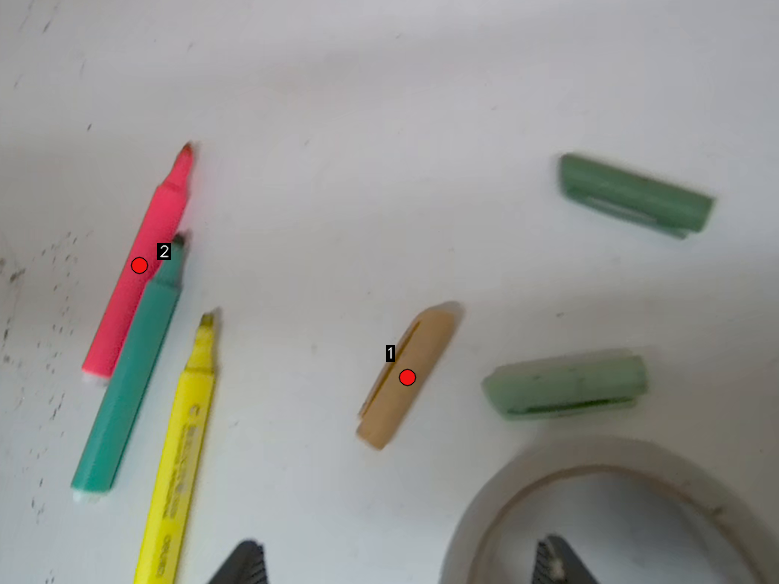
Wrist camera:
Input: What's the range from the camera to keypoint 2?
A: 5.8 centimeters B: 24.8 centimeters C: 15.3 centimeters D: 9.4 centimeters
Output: B
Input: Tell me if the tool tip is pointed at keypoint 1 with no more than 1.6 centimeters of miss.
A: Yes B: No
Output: B
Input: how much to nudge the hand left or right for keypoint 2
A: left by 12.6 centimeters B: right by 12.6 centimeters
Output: A
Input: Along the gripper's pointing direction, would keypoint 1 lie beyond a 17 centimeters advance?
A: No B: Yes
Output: A
